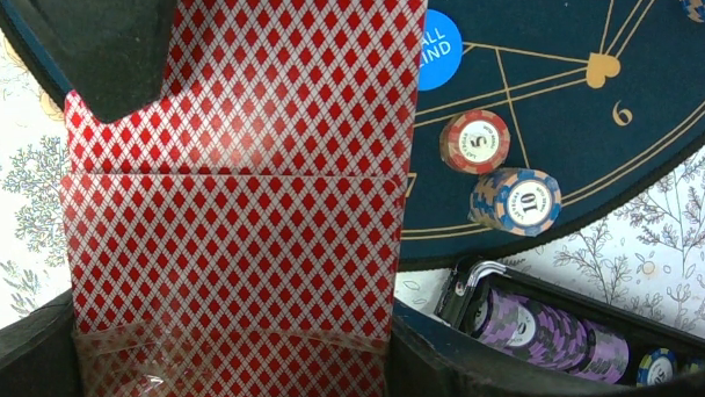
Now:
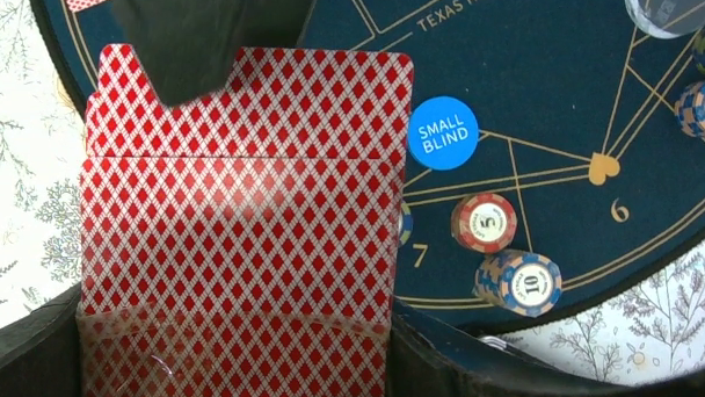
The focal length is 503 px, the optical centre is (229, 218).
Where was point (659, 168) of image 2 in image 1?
[664, 63]
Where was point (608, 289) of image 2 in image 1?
[612, 199]
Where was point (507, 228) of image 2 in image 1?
[499, 145]
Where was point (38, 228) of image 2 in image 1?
[7, 199]
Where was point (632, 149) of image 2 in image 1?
[633, 44]
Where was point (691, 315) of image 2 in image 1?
[703, 217]
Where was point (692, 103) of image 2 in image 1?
out of view
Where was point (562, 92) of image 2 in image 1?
out of view
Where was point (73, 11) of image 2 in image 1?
out of view
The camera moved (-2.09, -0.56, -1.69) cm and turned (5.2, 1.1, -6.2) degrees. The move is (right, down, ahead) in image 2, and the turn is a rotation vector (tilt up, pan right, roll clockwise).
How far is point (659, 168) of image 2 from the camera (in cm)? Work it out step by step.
In image 1: (664, 63)
Lens distortion: small
Without the rotation = (664, 63) rotated by (-5.2, -1.1, 6.2) degrees = (651, 159)
Shift in y = 159 - 168 = -9 px, too small to triangulate
Depth ≈ 35.6 cm
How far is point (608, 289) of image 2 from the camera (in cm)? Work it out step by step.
In image 1: (612, 199)
Lens distortion: small
Without the rotation = (612, 199) rotated by (-5.2, -1.1, 6.2) degrees = (596, 285)
Shift in x = 596 - 608 = -12 px
Pixels from centre = 596 - 229 = 367 px
Depth = (focal length * move right - pixels from centre * move ahead) / shift = (503 * (-2.09) - 367 * (-1.69)) / (-12) = (-1051.27 - (-620.23)) / (-12) = -431.04 / (-12) = 35.9 cm
